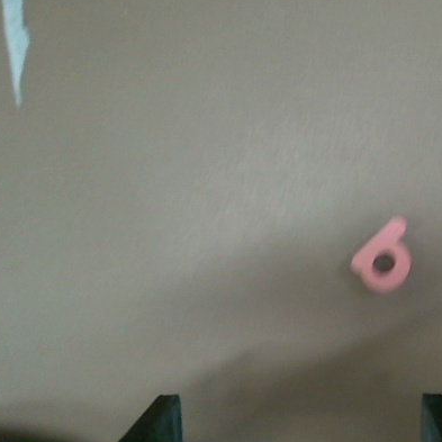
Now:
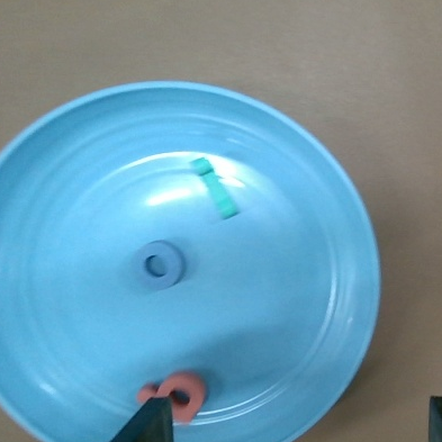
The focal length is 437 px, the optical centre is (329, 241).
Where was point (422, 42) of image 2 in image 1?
[232, 337]
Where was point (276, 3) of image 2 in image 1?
[68, 318]
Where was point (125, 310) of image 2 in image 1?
out of view
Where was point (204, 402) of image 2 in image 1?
out of view
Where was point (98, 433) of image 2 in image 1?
out of view
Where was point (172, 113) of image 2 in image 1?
out of view
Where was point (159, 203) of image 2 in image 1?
out of view
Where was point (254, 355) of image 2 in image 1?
out of view
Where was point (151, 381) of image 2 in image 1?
out of view
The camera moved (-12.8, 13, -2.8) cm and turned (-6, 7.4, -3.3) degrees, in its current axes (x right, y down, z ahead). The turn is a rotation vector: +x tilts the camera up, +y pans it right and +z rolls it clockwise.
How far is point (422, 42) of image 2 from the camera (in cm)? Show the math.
Match in image 1: (232, 337)
Lens distortion: small
Without the rotation = (232, 337) rotated by (6, -7.4, 3.3) degrees = (169, 285)
Parallax in x = 169 - 422 = -253 px
Pixels from centre = 169 - 329 = -160 px
Depth = (focal length * move right - pixels from centre * move ahead) / parallax = (437 * (-12.8) - (-160) * (-2.8)) / (-253) = (-5593.6 - 448) / (-253) = -6041.6 / (-253) = 23.9 cm
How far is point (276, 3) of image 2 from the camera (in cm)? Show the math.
Match in image 1: (68, 318)
Lens distortion: small
Without the rotation = (68, 318) rotated by (6, -7.4, 3.3) degrees = (-15, 258)
Parallax in x = -15 - 276 = -291 px
Pixels from centre = -15 - 329 = -344 px
Depth = (focal length * move right - pixels from centre * move ahead) / parallax = (437 * (-12.8) - (-344) * (-2.8)) / (-291) = (-5593.6 - 963.2) / (-291) = -6556.8 / (-291) = 22.5 cm
